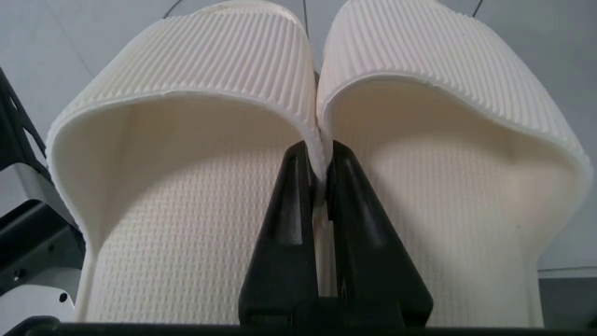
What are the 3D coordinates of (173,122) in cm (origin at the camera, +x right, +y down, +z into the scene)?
(-5.6, -2.0, 14.0)

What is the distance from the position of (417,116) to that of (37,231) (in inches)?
14.30

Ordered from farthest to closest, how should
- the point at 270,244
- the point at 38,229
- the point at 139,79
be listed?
the point at 38,229, the point at 139,79, the point at 270,244

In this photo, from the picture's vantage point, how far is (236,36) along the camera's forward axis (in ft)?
0.434

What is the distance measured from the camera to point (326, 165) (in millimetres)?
108

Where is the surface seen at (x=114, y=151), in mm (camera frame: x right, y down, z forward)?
(-78, -6, 130)

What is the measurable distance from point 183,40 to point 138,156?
0.054 metres

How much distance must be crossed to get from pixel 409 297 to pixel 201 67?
10.0 cm

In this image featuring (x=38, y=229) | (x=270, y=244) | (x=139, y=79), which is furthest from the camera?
(x=38, y=229)

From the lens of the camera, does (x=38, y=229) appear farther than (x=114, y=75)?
Yes

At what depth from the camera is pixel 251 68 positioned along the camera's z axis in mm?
114

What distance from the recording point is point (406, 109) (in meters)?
0.135

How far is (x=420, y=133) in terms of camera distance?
0.435ft

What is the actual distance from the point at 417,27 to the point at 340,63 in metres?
0.045

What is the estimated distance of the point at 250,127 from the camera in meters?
0.140

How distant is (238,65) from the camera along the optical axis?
11.4 centimetres

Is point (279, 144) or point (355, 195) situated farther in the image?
point (279, 144)

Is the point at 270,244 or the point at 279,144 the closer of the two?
the point at 270,244

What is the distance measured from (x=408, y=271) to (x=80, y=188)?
120 mm

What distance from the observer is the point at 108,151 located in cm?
12.7

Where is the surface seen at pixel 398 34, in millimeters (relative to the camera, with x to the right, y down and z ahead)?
(43, -56, 129)

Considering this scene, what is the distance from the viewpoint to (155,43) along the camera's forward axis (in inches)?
5.12

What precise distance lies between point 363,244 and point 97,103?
9.6 cm
